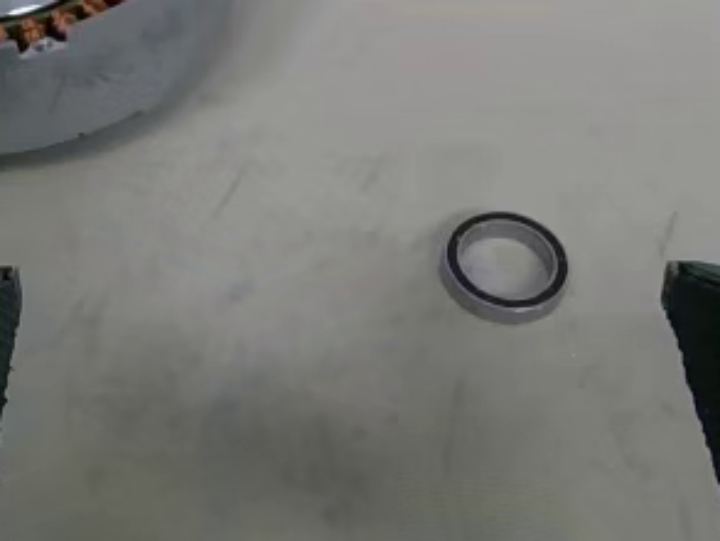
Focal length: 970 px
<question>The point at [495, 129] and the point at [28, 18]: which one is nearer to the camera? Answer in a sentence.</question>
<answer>That would be the point at [28, 18].</answer>
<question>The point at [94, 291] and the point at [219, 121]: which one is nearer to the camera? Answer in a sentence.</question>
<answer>That would be the point at [94, 291].</answer>
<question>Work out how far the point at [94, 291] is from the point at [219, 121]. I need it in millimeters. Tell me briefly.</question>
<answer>Around 43 mm, point to point.</answer>
